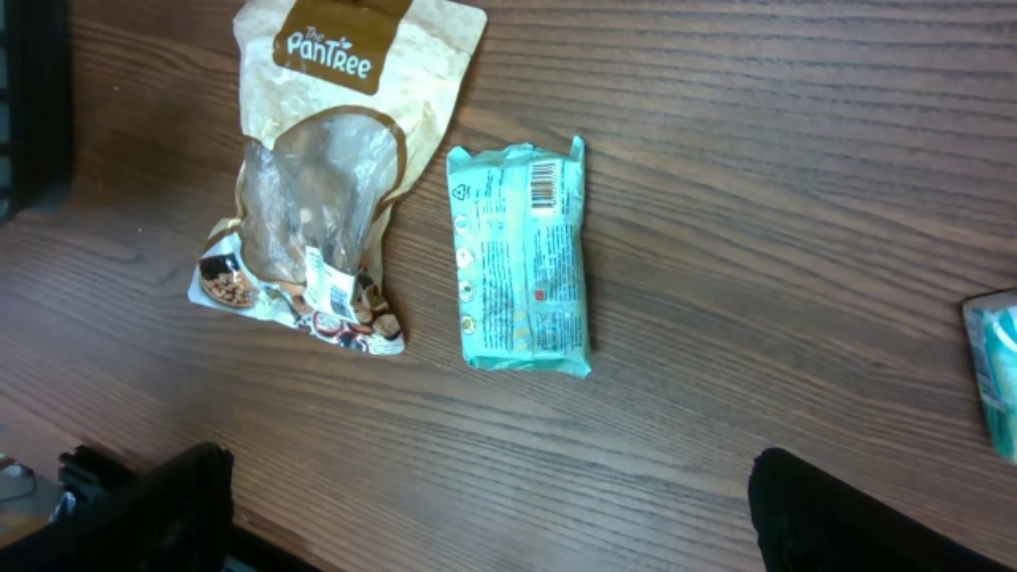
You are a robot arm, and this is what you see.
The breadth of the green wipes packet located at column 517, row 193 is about 7.0 cm.
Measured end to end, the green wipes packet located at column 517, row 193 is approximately 12.5 cm.
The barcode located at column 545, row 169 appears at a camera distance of 26.8 cm.
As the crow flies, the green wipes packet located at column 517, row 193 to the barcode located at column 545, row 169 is 1.9 cm.
